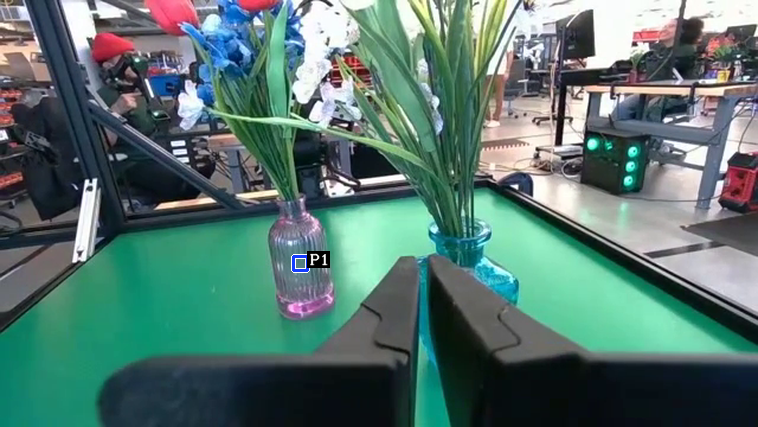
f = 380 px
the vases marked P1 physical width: 55 mm
